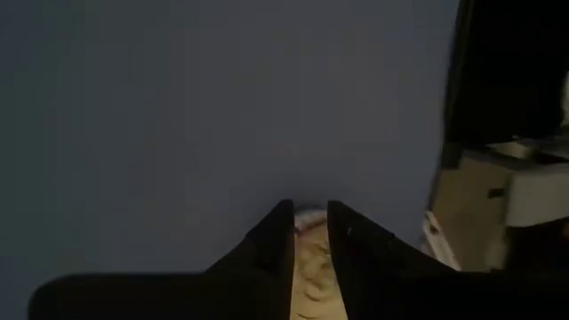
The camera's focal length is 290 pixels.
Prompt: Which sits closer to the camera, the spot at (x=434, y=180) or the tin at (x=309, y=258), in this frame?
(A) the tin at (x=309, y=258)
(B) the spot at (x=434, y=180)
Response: (A)

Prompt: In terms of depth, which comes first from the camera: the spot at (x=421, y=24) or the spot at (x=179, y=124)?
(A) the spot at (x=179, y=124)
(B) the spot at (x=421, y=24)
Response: (A)

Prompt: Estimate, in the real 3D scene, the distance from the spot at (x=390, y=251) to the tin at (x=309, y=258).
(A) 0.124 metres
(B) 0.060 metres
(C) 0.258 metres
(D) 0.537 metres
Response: (A)

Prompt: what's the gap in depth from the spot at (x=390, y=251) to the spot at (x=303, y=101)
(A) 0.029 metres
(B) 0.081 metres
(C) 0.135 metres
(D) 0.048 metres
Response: (C)

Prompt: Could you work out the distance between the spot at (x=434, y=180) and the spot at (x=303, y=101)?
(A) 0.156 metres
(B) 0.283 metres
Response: (A)

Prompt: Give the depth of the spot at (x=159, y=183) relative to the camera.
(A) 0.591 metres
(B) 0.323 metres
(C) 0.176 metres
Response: (C)

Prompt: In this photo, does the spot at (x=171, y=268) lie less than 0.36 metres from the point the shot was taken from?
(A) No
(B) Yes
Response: (B)

